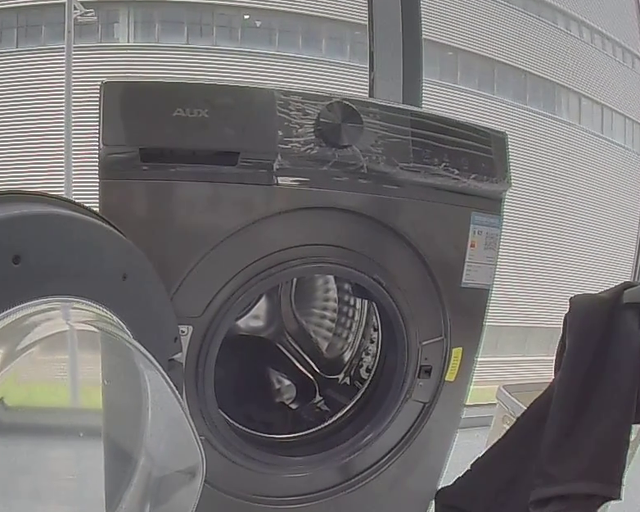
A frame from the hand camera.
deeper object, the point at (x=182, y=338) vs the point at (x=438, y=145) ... the point at (x=438, y=145)
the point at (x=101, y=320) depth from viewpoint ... 33.1 cm
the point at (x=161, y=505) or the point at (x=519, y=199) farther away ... the point at (x=519, y=199)
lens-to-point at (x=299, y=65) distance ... 119.7 cm
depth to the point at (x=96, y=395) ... 31.3 cm
